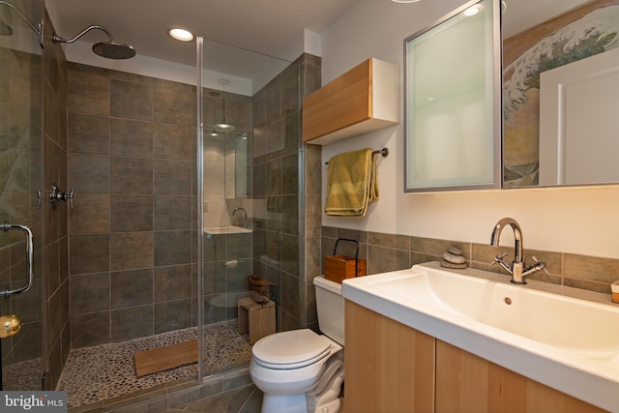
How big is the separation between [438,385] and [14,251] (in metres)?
1.53

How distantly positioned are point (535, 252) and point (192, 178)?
105 inches

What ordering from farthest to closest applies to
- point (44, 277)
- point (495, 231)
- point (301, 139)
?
point (301, 139) > point (44, 277) > point (495, 231)

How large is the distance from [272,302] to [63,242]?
1.61 m

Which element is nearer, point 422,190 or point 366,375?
point 366,375

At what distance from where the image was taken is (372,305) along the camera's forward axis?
974 millimetres

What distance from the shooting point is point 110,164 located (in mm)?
2479

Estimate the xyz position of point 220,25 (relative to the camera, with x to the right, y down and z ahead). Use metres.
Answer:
(-0.65, -1.31, 2.11)

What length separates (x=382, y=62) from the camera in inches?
59.0

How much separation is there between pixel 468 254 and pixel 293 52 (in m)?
1.95

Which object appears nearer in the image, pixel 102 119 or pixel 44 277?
pixel 44 277

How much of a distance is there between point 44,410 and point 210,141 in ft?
5.16

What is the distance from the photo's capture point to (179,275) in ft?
9.06

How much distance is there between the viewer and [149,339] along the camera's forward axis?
259 cm

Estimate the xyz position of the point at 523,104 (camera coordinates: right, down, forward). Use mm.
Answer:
(730, -346, 992)

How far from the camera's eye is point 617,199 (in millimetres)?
867

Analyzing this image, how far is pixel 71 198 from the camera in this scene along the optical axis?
219 centimetres

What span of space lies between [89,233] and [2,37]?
175 cm

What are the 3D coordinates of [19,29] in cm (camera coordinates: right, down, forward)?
(-120, -74, 121)

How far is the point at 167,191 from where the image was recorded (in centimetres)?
271

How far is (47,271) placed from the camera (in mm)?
1677

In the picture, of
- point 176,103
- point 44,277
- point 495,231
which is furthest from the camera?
point 176,103

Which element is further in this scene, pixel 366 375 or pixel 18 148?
pixel 18 148
